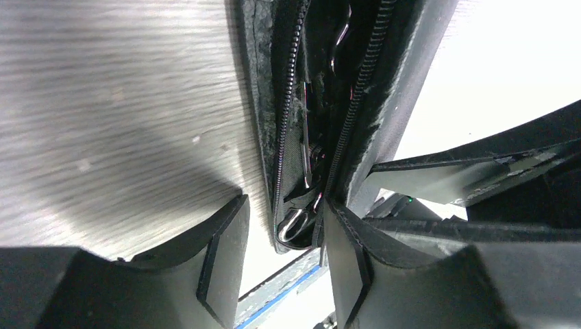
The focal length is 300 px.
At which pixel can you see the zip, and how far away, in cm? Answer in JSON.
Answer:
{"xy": [282, 110], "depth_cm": 11.1}

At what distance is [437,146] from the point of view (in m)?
0.385

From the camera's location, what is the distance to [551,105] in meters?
0.539

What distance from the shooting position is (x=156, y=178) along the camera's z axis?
0.102 metres

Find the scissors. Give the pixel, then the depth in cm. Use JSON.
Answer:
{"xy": [292, 226], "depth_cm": 18.0}

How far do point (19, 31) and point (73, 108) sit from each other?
0.062 ft

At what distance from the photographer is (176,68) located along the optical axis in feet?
0.272

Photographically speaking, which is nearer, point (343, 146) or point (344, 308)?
point (344, 308)

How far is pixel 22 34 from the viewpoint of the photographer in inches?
2.25

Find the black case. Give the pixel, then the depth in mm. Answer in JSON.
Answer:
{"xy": [404, 82], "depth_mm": 114}

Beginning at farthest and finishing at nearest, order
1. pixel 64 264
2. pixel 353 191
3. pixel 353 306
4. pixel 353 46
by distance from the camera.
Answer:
pixel 353 191 > pixel 353 46 > pixel 353 306 > pixel 64 264

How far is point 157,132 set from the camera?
3.60 inches

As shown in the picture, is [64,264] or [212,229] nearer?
[64,264]

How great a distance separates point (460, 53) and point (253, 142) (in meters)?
0.207

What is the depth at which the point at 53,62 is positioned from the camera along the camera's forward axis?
2.47 inches

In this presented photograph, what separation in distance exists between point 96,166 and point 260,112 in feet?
0.186

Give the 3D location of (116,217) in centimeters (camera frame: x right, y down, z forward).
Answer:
(-6.0, 1.8, 10.1)

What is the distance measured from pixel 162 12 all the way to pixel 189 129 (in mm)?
38

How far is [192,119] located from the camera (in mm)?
98

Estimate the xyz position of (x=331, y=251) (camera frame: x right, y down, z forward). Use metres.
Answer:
(0.016, 0.034, 0.116)
